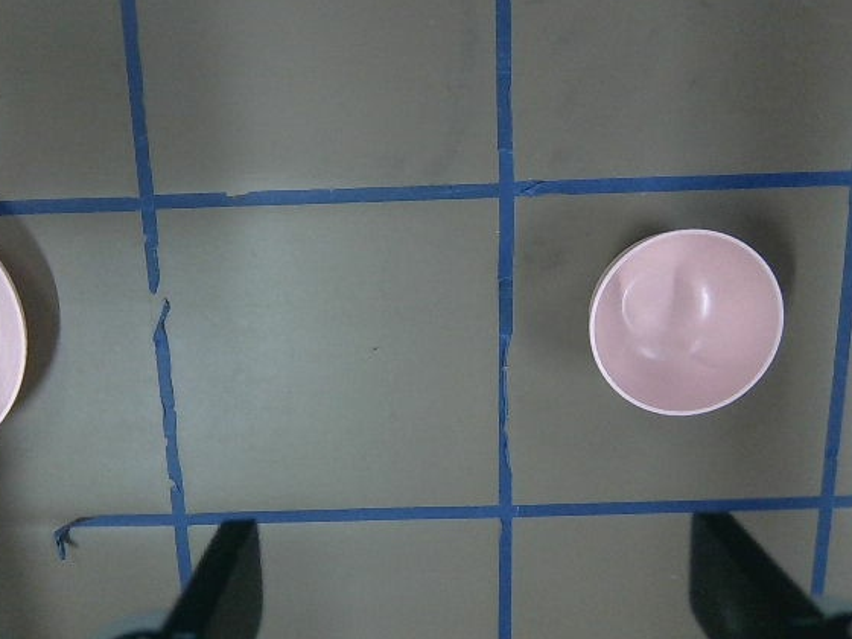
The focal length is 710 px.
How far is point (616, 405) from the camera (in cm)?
50.8
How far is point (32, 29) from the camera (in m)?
0.460
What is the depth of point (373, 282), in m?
0.491
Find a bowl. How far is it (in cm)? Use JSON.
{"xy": [686, 306], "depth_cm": 48.9}
